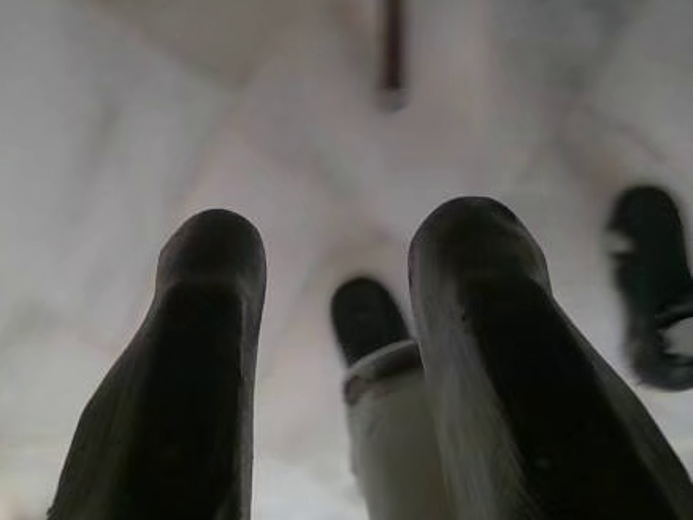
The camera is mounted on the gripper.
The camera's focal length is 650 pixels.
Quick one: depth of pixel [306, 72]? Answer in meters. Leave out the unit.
0.592
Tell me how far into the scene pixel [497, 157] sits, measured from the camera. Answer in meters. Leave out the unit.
0.610
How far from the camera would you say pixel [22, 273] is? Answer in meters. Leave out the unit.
0.603
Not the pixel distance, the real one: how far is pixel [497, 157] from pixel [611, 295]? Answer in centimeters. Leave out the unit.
16.7
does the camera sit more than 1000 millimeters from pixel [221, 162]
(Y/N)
N
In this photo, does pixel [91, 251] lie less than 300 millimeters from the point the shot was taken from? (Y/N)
N
